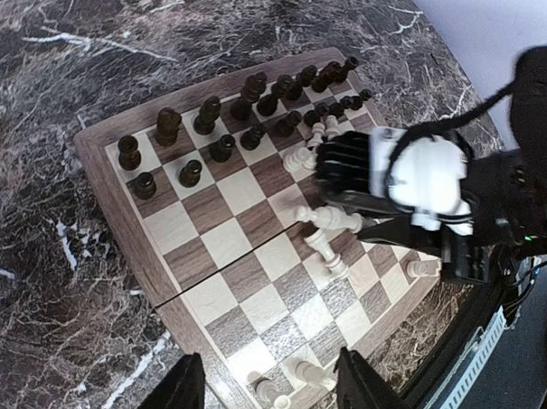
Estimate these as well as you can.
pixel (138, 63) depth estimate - 25.2 centimeters
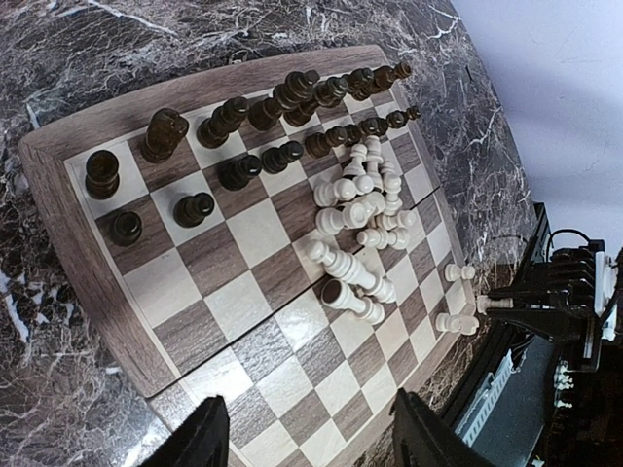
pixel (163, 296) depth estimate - 15.2 centimeters
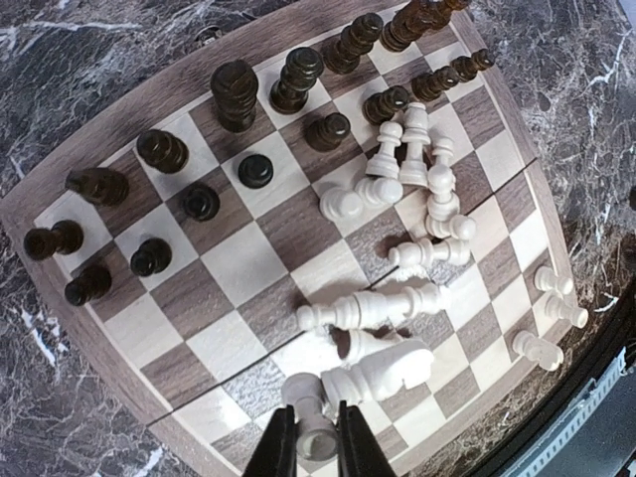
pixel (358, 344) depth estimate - 15.4 centimeters
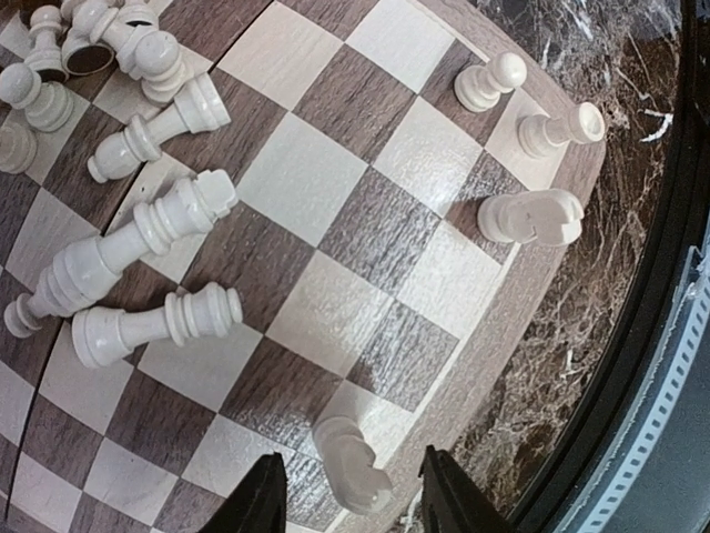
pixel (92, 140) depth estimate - 9.5 centimeters
